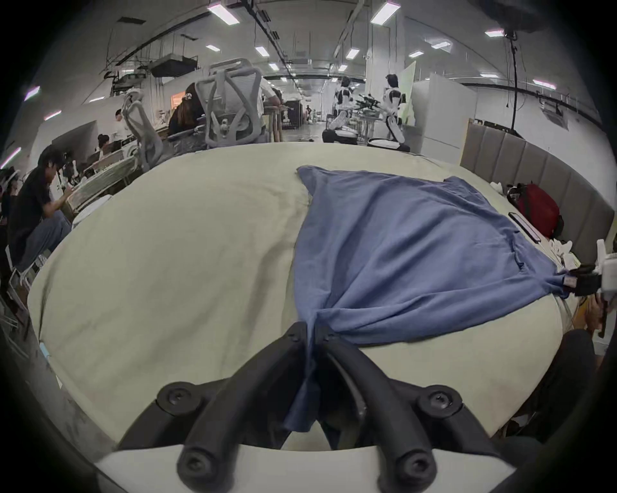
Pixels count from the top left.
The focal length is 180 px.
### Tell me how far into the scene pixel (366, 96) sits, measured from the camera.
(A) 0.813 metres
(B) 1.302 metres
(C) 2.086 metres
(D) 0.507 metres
(C) 2.086 metres

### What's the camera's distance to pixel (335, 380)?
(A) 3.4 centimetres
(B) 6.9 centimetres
(B) 6.9 centimetres

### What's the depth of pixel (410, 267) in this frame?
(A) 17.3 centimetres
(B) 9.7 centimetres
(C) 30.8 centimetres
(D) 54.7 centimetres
(A) 17.3 centimetres

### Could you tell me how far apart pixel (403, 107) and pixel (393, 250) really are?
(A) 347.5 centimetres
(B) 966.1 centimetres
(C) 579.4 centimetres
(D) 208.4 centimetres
(A) 347.5 centimetres

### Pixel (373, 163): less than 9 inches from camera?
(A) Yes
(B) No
(B) No

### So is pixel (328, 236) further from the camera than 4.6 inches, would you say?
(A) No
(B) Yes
(B) Yes

